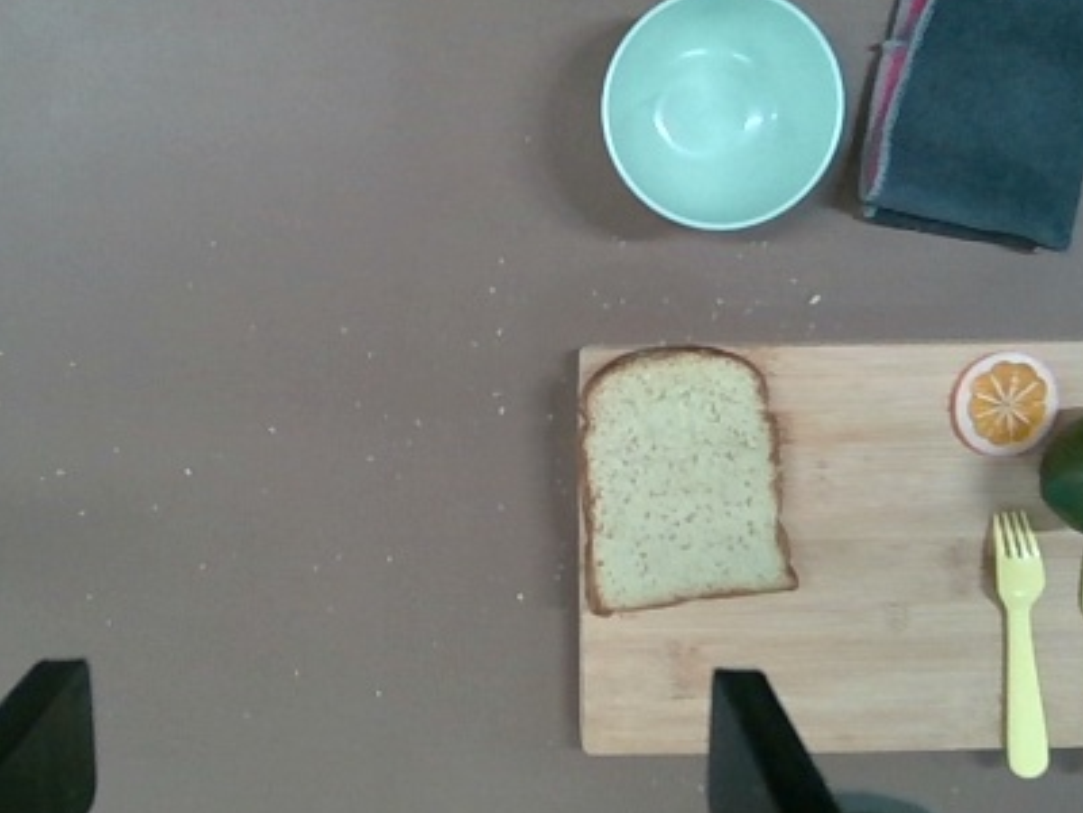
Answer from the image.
Q1. After spinning the image half a turn, is the pale green bowl located at (724, 101) on the left-hand side?
A1. yes

Q2. Moving the pale green bowl located at (724, 101) which way, left or right, would make it less off-centre in the picture?
A2. left

